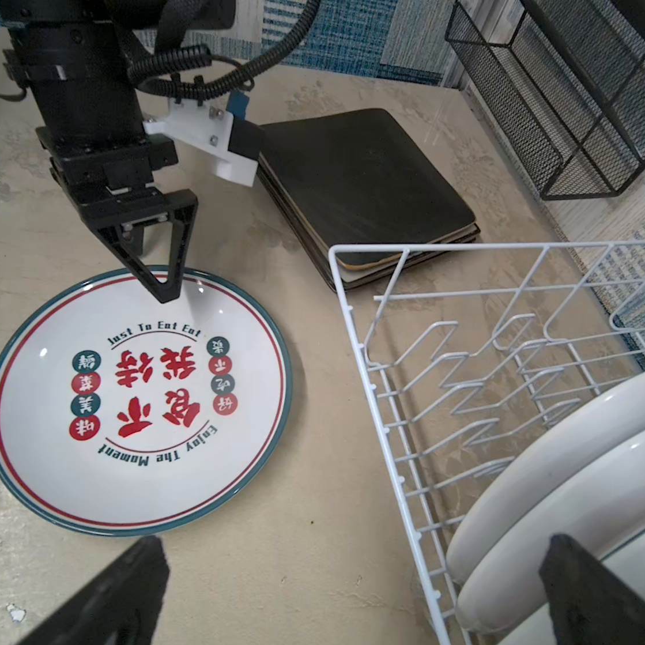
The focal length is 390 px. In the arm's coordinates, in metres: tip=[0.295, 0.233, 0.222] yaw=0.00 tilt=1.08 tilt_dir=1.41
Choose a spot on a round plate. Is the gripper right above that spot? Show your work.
Round plate: pixel (140, 395)
Where the gripper would land: (263, 599)
Gap right in the image ~ -0.107 m
Gap up in the image ~ 0.123 m
Image right, in the arm's axes = (cos(yaw), sin(yaw)) = (cos(0.00), sin(0.00)) = (1.000, 0.000)
Image up, in the arm's axes = (-sin(yaw), cos(yaw)) = (0.000, 1.000)
Move = gap right * image right + gap up * image up = -0.107 * (1.000, 0.000) + 0.123 * (0.000, 1.000) = (-0.107, 0.123) m
Target = tip + move = (0.295, 0.233) + (-0.107, 0.123) = (0.188, 0.356) m
Length of the move = sqrt((-0.107)**2 + 0.123**2) = 0.163 m
Lined up (within 0.02 m)? 0.163 >= 0.02, so no
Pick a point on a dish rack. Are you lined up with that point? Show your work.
Dish rack: pixel (482, 358)
Where the gripper would land: (263, 599)
Gap right in the image ~ 0.201 m
Gap up in the image ~ 0.201 m
Image right, in the arm's axes = (cos(yaw), sin(yaw)) = (cos(0.00), sin(0.00)) = (1.000, 0.000)
Image up, in the arm's axes = (-sin(yaw), cos(yaw)) = (0.000, 1.000)
Move = gap right * image right + gap up * image up = 0.201 * (1.000, 0.000) + 0.201 * (0.000, 1.000) = (0.201, 0.201) m
Target = tip + move = (0.295, 0.233) + (0.201, 0.201) = (0.496, 0.434) m
Length of the move = sqrt(0.201**2 + 0.201**2) = 0.284 m
Lined up (within 0.02 m)? 0.284 >= 0.02, so no
